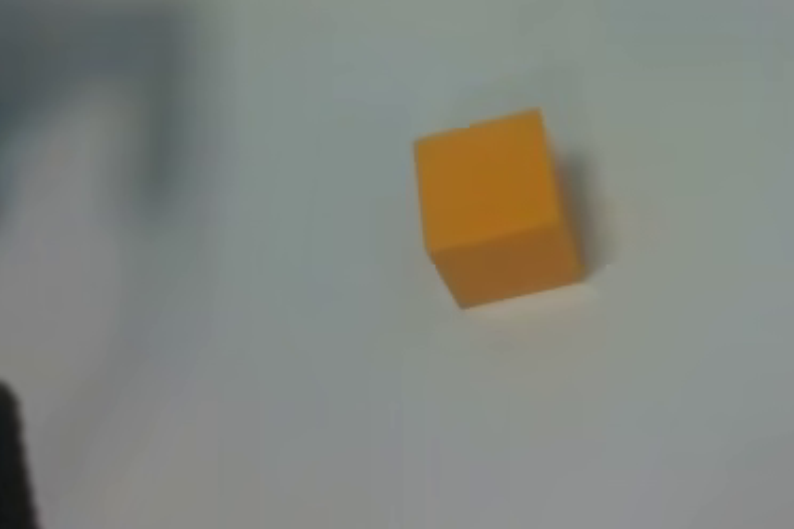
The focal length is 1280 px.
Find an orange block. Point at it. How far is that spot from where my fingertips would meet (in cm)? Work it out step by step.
Where the fingertips would meet: at (515, 431), depth: about 12.0 cm
Orange block: at (496, 222), depth: about 32.0 cm
Ahead = object depth - fingertip depth = 32.0 - 12.0 = 20.0 cm
Right of the fingertips: about 0.3 cm
Down from the fingertips: about 0.0 cm
Straight-line distance = sqrt(ahead^2 + right^2 + down^2) = sqrt(20.0^2 + 0.3^2 + 0.0^2) = 20.0 cm
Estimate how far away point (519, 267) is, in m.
0.332
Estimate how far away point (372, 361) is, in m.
0.341
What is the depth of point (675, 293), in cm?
33.5
